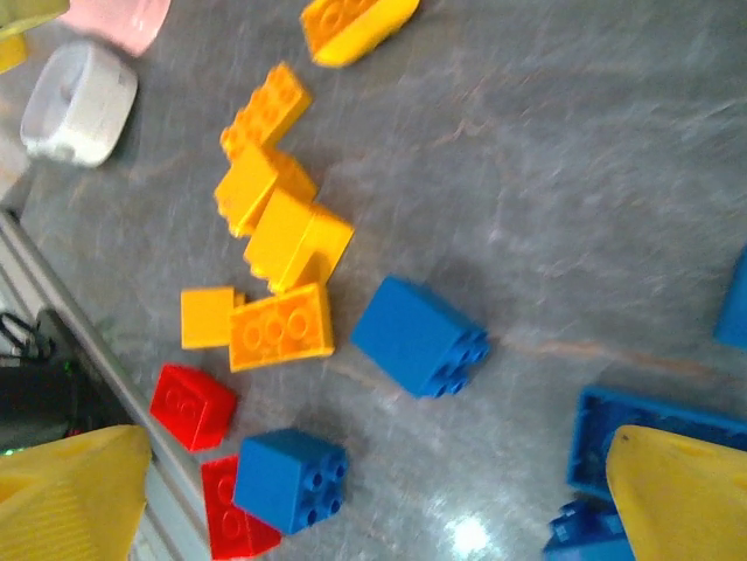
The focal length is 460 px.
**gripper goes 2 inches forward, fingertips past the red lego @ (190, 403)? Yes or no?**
No

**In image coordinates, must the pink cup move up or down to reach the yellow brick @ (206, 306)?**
down

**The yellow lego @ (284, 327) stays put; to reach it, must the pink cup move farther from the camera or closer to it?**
closer

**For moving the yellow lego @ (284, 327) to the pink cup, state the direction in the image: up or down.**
up

